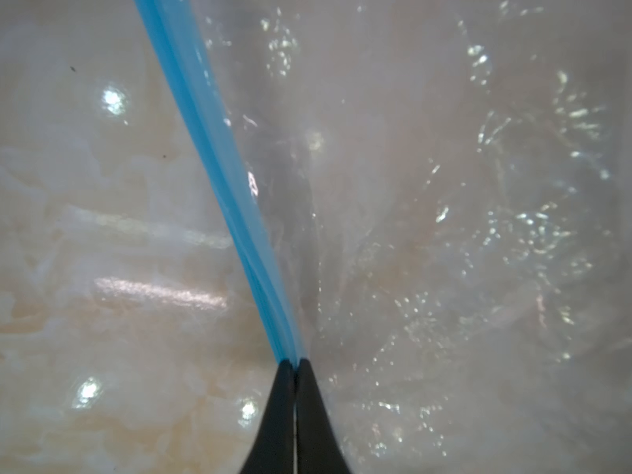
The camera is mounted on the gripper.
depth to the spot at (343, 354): 0.112 meters
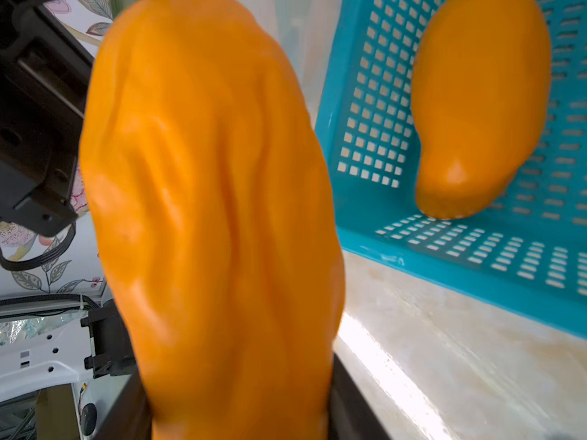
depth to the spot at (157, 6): 0.060 meters
